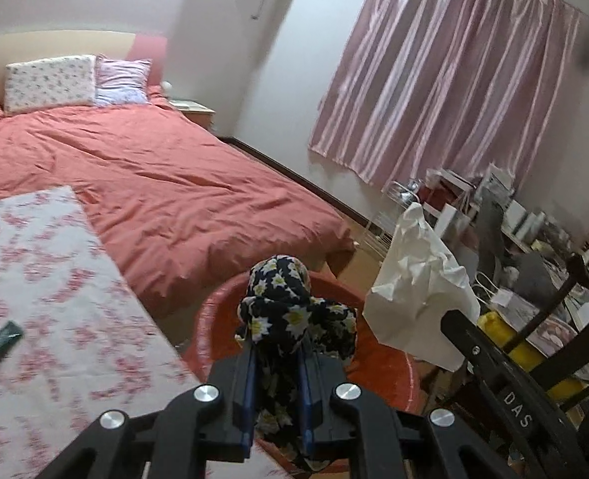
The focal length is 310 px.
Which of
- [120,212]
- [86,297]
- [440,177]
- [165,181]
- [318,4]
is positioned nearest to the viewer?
[86,297]

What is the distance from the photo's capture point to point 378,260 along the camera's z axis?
206.1 centimetres

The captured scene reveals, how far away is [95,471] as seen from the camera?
39 mm

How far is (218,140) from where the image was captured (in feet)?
5.273

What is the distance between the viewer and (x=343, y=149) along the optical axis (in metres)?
2.418

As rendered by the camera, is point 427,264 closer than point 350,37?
Yes

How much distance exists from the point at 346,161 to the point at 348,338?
245.4cm

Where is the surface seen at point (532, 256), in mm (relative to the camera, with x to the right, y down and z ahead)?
(1137, 54, 1145)

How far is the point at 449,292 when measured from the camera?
173mm

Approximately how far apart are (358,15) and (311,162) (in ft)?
4.630

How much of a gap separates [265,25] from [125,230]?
2.783 meters

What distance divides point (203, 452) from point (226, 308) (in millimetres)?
294

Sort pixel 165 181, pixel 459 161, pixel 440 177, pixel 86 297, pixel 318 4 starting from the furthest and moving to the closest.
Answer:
pixel 318 4, pixel 459 161, pixel 440 177, pixel 165 181, pixel 86 297

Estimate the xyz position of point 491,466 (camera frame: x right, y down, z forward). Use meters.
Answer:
(0.044, 0.048, 0.043)

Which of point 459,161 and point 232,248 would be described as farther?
point 459,161

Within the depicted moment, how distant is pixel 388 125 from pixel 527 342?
184.4cm

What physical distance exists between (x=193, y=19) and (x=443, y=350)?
2.760 meters

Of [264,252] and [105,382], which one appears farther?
[264,252]

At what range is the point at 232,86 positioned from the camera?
2.726m

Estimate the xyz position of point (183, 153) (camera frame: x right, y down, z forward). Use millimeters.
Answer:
(-501, -401, 1309)

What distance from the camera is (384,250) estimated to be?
2.147m

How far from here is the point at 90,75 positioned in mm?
1465

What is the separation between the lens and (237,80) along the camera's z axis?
271.2 cm
